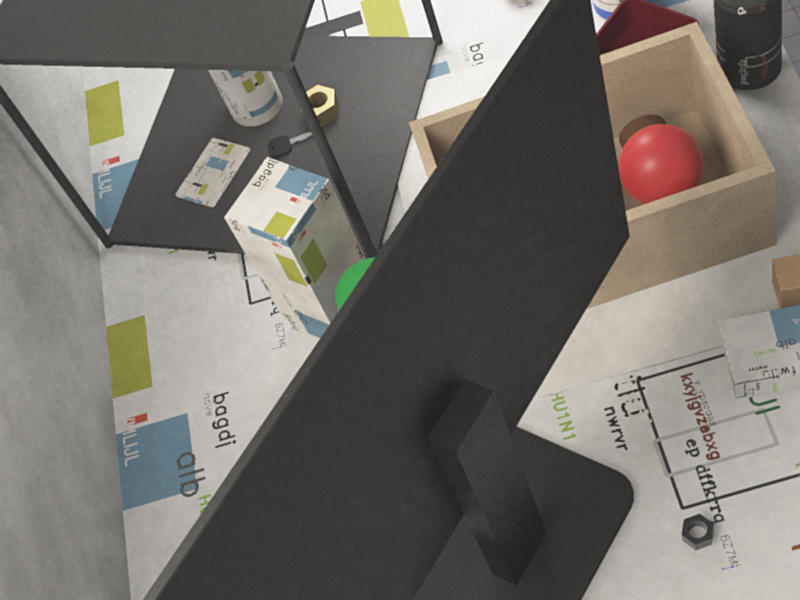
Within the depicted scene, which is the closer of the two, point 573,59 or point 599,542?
point 573,59

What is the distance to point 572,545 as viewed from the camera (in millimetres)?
1214

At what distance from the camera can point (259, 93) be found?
1536 mm

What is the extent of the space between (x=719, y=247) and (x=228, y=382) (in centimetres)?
50.8

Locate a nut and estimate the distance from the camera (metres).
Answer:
[326,109], 1.533 metres

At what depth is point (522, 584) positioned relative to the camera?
120.6cm

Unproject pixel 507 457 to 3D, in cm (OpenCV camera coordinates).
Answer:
(8.4, 12.4, 107.6)

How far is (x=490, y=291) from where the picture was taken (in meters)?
1.004

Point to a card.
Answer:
(213, 172)

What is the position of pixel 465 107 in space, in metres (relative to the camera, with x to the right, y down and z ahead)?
(0.065, -0.191, 1.363)

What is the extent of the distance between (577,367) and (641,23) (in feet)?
1.418

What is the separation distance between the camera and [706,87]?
1.352m

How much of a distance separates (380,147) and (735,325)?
17.86 inches

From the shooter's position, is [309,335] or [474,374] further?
[309,335]

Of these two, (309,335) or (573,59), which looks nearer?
(573,59)

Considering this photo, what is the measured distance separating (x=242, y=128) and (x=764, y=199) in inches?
24.03

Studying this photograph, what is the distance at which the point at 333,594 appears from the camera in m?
0.958

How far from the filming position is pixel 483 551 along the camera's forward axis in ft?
3.843

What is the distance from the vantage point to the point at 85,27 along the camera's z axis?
1.270 meters
